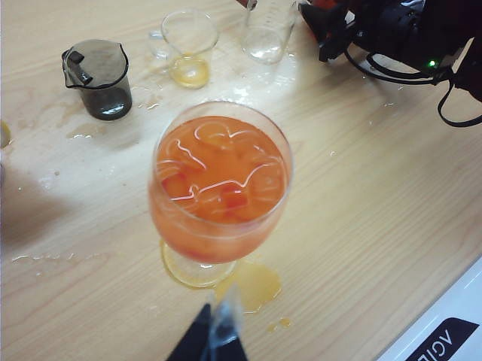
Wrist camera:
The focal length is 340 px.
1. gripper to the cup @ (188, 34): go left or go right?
The answer is left.
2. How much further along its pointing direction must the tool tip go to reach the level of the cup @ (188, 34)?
Still 41.2 cm.
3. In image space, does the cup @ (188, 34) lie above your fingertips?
Yes.
